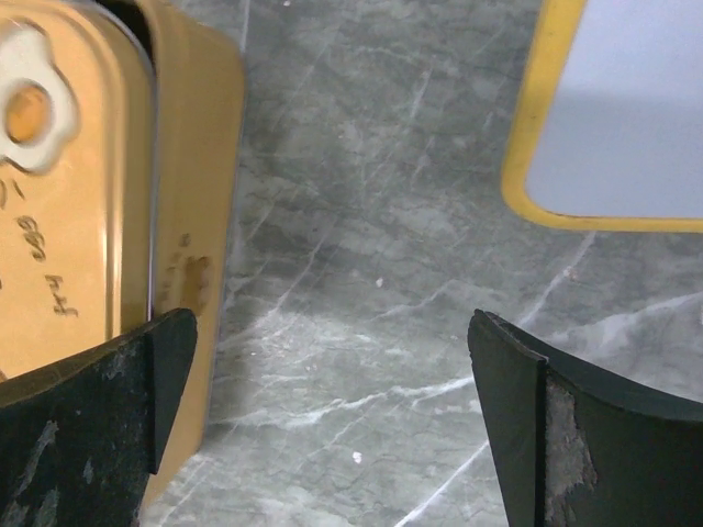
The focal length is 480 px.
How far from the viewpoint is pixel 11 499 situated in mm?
71

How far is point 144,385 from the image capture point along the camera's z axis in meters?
0.115

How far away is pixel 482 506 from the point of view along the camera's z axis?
0.193 m

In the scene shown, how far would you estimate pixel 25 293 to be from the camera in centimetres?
12.4

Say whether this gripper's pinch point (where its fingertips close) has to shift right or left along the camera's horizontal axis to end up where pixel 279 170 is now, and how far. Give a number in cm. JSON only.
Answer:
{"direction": "left", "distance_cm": 2.0}

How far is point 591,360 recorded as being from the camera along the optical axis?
17.4 centimetres

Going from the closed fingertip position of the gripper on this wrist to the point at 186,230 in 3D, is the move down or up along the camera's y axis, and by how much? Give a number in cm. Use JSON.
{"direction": "up", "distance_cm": 2.8}

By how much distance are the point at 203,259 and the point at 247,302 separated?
0.031m

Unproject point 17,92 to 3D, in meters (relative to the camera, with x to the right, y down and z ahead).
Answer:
(-0.076, -0.039, 0.106)

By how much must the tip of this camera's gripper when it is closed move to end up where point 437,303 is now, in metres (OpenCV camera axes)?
(0.038, -0.003, 0.028)

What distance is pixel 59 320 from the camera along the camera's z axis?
12.5 cm

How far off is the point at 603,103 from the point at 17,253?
143 mm

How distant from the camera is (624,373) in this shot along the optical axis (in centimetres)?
17.3

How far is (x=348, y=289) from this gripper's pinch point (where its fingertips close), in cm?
3.4

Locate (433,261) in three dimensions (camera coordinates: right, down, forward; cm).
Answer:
(3.0, -0.1, 17.4)

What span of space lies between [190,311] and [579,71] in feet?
0.408

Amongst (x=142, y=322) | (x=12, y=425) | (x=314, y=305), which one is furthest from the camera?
(x=314, y=305)

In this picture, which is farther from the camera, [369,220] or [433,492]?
[433,492]

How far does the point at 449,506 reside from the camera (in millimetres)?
195

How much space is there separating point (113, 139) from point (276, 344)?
105 millimetres

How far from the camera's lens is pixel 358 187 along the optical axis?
0.566 feet

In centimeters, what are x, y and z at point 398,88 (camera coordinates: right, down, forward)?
(1.6, -6.0, 16.3)

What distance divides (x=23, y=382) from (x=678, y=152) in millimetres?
146

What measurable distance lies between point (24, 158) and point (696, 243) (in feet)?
0.658

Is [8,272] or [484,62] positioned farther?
[484,62]

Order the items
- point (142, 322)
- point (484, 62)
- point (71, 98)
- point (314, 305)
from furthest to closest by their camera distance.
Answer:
point (314, 305) > point (484, 62) > point (142, 322) > point (71, 98)

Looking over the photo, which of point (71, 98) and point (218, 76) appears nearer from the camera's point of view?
point (71, 98)
